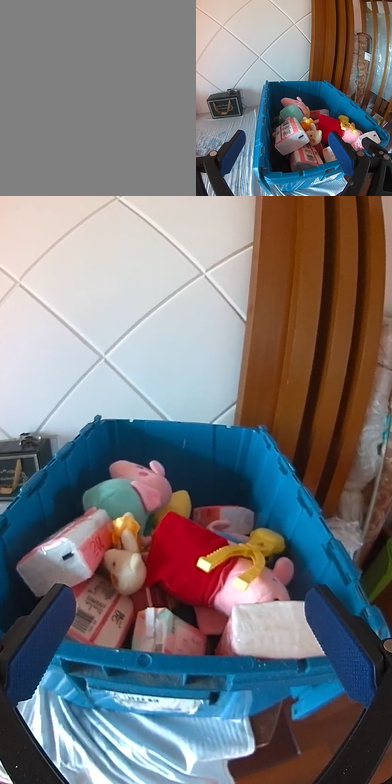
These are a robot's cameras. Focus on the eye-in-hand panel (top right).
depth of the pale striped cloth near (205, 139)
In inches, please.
Approx. 19.3 inches
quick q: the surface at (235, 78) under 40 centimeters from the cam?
No
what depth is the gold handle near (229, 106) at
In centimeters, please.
Approx. 70.1 centimeters
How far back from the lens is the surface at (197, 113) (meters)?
Approx. 0.710 meters
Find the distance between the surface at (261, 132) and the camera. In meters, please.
Approx. 0.254 meters
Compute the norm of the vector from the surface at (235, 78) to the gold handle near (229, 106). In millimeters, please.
Approx. 239 millimeters
